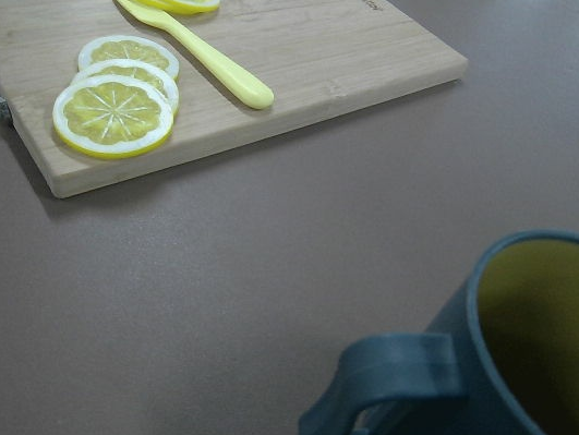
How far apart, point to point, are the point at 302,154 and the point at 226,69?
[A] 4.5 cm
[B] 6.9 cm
B
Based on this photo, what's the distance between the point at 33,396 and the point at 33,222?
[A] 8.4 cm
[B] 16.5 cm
A
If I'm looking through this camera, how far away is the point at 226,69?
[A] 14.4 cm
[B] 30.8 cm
B
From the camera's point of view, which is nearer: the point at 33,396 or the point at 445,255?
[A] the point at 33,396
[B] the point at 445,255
A
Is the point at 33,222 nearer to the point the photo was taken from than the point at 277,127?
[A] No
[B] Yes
B
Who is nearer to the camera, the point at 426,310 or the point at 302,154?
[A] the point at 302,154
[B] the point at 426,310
B
